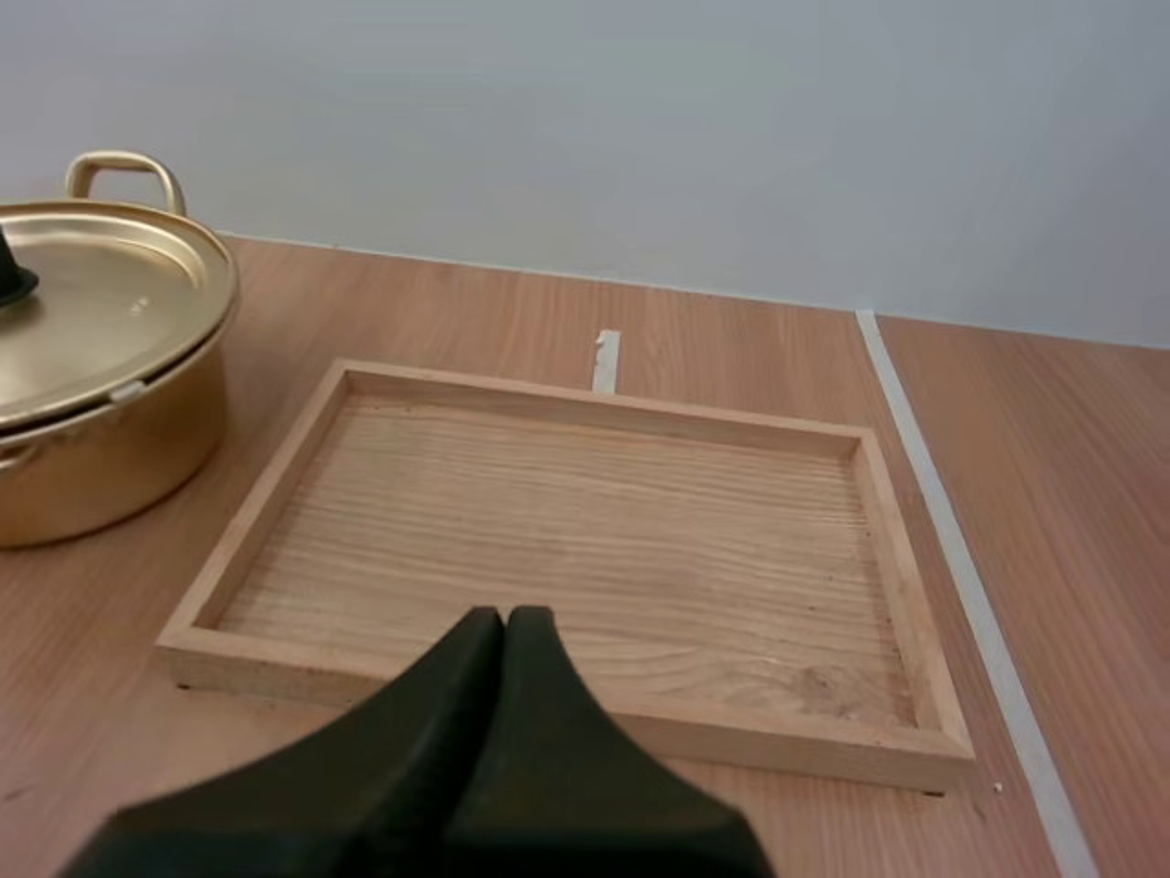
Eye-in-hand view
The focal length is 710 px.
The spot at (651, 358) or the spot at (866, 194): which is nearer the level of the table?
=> the spot at (651, 358)
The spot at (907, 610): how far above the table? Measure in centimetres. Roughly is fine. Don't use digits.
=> two centimetres
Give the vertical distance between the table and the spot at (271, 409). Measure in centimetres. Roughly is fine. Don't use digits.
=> zero centimetres
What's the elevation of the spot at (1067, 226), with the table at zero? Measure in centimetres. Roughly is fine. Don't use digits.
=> seven centimetres
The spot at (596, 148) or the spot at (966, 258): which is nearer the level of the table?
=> the spot at (966, 258)
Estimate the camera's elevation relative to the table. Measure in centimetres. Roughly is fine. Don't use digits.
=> twenty-three centimetres
